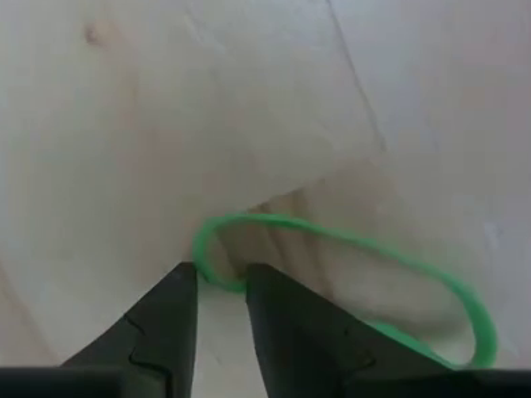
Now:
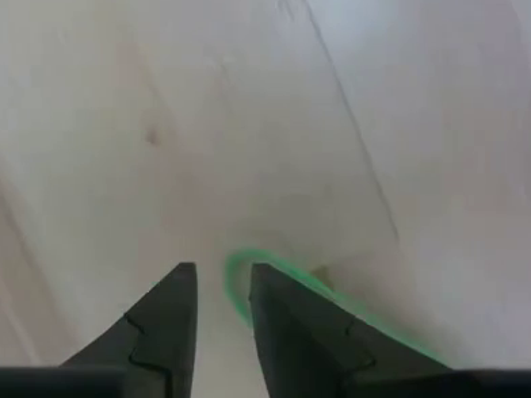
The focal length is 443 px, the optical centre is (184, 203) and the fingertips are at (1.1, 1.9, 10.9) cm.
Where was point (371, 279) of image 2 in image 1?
[351, 203]
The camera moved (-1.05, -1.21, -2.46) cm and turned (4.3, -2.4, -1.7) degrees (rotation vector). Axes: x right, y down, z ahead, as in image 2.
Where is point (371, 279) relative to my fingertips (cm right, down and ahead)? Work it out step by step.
Same point in image 1: (351, 203)
Lens distortion: small
Corrected for the turn = (351, 203) rotated by (-4.3, 2.4, 1.7) degrees = (373, 242)
Disparity in y = 242 - 279 = -37 px
Pixels from centre = 242 - 203 = 39 px
Depth = (focal length * move down - pixels from centre * move ahead) / disparity = (443 * (-1.21) - 39 * (-2.46)) / (-37) = (-536.03 - (-95.94)) / (-37) = -440.09 / (-37) = 11.9 cm
Right of the camera = (x - centre x) * depth / focal length = (371 - 184) * 11.9 / 443 = 5.0 cm
Down from the camera = (y - centre y) * depth / focal length = (279 - 203) * 11.9 / 443 = 2.0 cm
From the fingertips = (right, down, depth) - fingertips = (5.0, 2.0, 11.9) - (1.1, 1.9, 10.9) = (3.9, 0.1, 1.0) cm
Between the fingers? maybe
